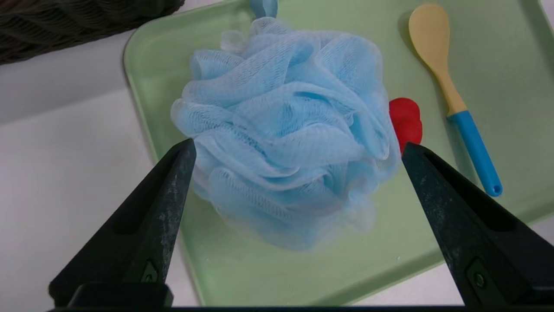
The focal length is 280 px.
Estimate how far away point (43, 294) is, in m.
0.206
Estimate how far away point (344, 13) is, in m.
0.257
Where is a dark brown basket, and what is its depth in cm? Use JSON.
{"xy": [45, 25], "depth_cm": 18.3}
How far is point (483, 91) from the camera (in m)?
0.261
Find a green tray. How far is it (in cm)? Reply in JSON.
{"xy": [249, 273], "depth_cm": 22.1}
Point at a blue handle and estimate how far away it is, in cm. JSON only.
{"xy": [462, 118], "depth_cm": 24.0}
